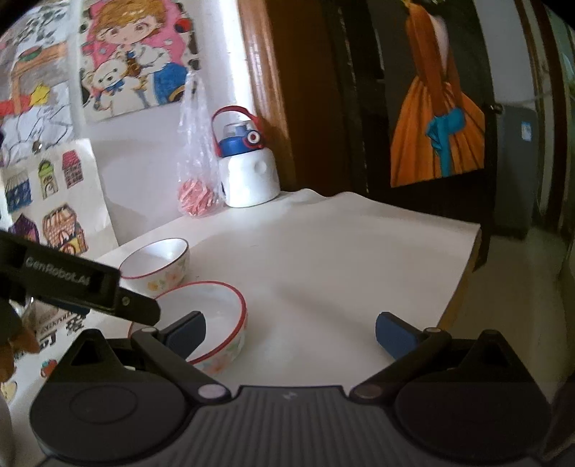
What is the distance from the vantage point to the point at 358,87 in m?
0.60

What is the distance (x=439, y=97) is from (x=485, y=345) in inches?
37.75

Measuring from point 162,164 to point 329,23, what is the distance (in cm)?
55.2

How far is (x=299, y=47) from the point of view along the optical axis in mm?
474

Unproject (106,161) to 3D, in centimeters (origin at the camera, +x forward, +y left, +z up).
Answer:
(39.1, 34.4, 16.4)

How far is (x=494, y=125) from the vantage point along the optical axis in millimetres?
872

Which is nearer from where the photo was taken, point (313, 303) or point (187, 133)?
point (313, 303)

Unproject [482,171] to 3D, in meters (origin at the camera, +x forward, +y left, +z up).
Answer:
(0.932, -0.866, 0.352)

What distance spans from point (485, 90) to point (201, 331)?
1343mm

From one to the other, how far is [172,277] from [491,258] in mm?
1615

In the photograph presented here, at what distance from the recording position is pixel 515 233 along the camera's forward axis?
4.360ft

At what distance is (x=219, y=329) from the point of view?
0.659 feet

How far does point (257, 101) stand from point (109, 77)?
1.063ft

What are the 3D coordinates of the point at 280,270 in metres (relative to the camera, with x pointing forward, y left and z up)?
(0.277, 0.011, -0.022)

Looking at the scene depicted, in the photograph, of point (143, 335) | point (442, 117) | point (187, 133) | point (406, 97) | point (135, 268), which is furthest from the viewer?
point (442, 117)

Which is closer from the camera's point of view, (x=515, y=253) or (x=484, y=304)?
(x=484, y=304)

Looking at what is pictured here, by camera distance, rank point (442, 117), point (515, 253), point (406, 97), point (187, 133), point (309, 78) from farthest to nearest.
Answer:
point (515, 253) → point (442, 117) → point (406, 97) → point (309, 78) → point (187, 133)

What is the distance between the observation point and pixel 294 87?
495 millimetres

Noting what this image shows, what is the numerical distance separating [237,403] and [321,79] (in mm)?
668

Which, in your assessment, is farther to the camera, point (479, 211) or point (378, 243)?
point (479, 211)

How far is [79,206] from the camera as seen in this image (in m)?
0.37

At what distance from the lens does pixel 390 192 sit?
0.77 m

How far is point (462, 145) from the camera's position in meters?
0.82
